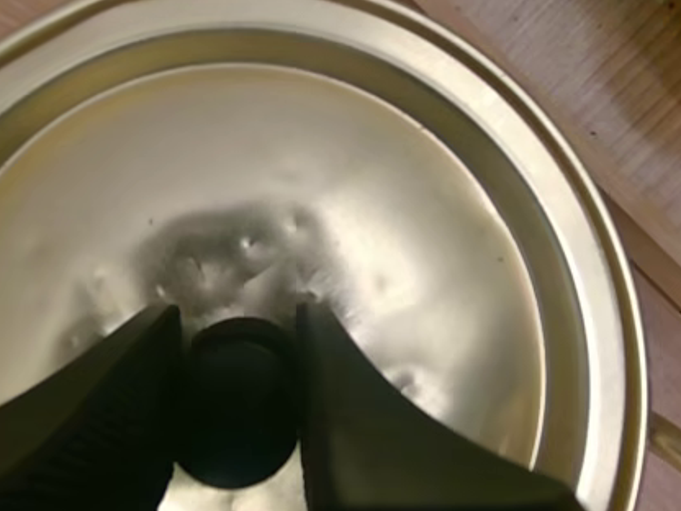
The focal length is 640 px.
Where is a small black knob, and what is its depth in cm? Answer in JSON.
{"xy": [239, 421], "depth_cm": 11.8}
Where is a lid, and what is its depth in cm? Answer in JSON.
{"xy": [266, 192], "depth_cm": 14.3}
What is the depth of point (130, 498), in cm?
10.0
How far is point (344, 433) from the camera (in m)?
0.074
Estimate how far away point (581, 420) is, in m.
0.135
